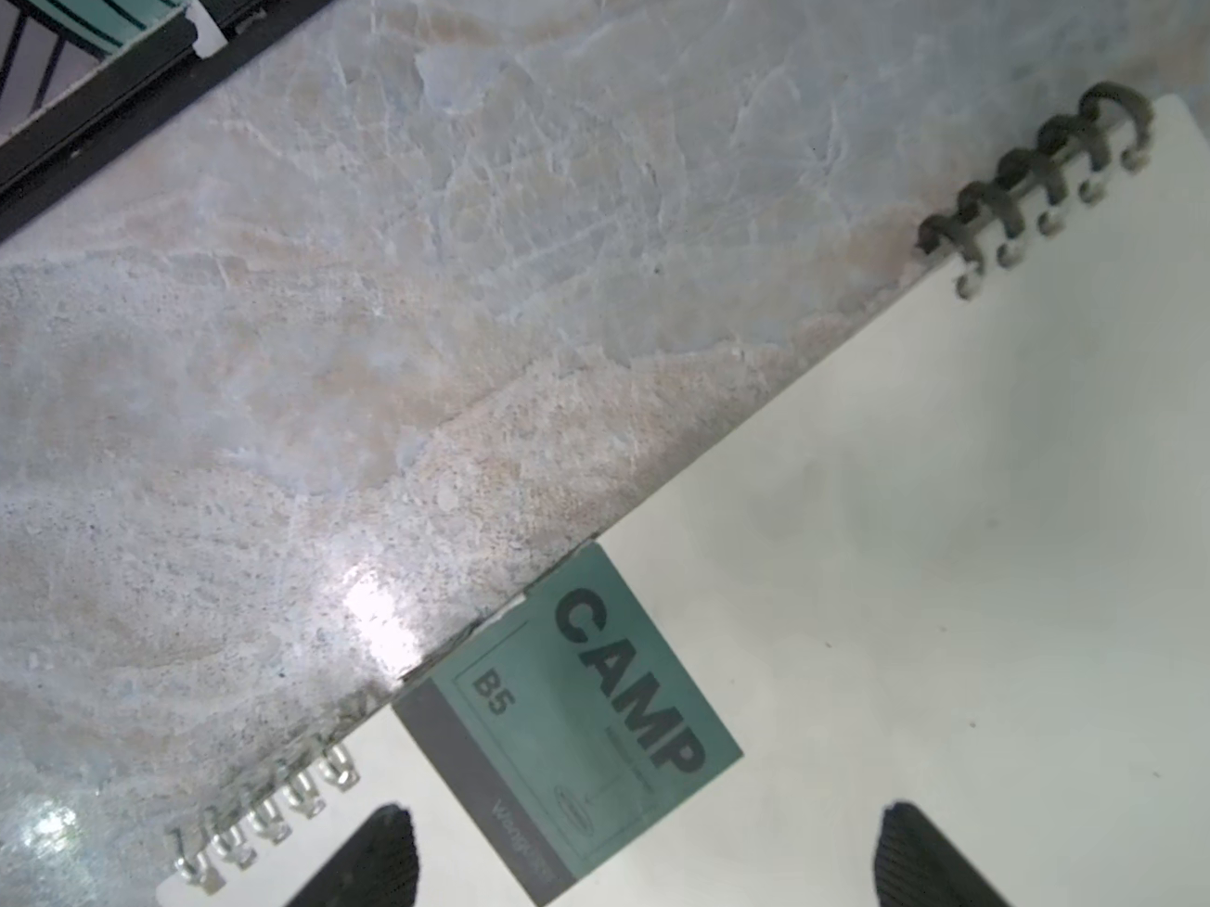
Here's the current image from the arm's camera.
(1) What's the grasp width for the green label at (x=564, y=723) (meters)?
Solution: 0.06 meters wide.
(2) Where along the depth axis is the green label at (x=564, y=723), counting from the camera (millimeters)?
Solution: Looks like 146 millimeters.
